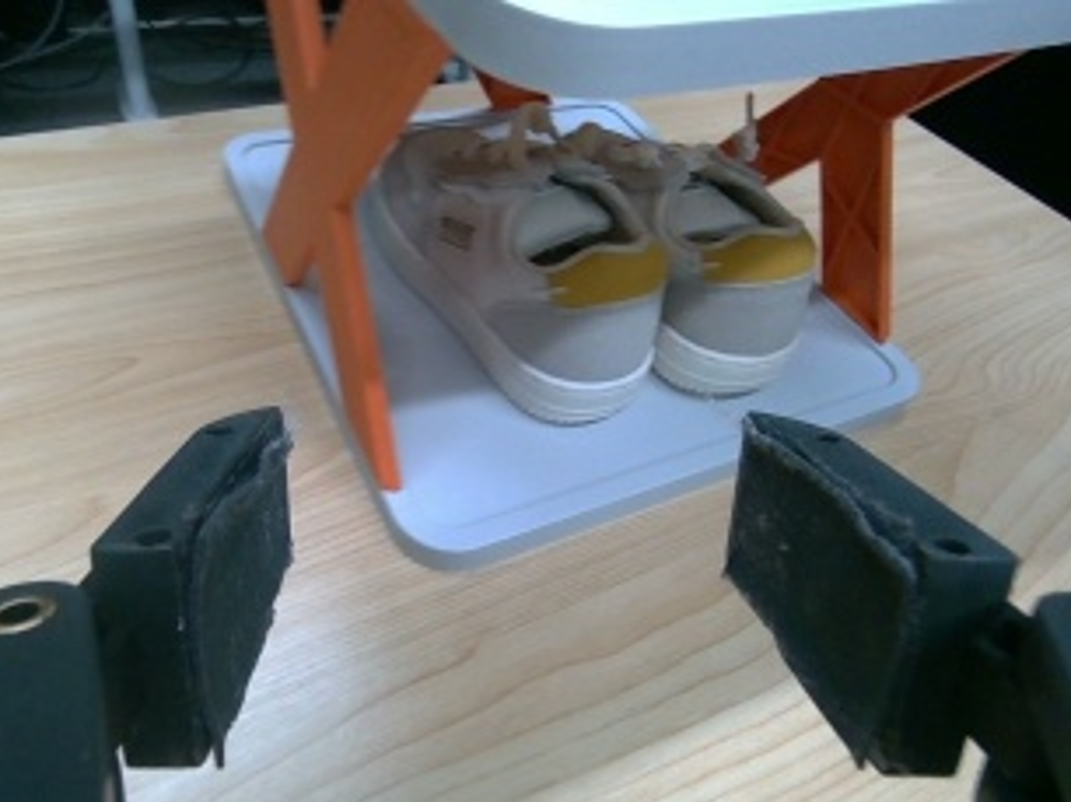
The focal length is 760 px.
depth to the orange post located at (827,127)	13.1 inches.
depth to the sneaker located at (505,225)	10.6 inches.
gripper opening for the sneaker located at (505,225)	3.0 inches.
